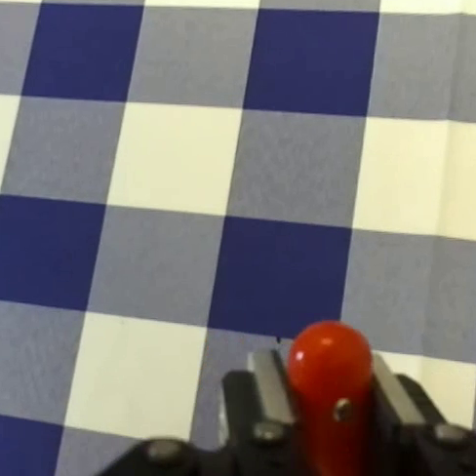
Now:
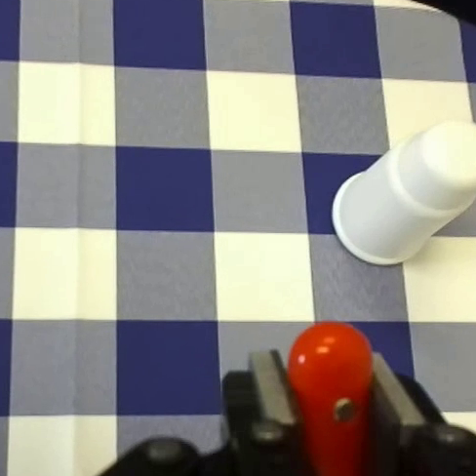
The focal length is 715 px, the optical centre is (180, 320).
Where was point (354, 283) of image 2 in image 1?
out of view
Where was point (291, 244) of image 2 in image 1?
out of view
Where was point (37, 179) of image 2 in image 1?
[401, 59]
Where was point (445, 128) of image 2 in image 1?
out of view
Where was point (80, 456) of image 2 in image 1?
hidden
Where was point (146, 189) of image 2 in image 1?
out of view
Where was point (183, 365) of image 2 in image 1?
out of view
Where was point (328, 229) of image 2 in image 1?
out of view
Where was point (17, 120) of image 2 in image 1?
out of view
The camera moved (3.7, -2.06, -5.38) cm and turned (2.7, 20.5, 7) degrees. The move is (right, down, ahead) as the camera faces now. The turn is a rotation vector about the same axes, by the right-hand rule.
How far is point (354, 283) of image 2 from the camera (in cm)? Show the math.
Match in image 1: out of view, so can't triangulate
Estimated depth: about 32.4 cm
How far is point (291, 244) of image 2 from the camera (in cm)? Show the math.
Match in image 1: out of view, so can't triangulate
Estimated depth: about 32.4 cm
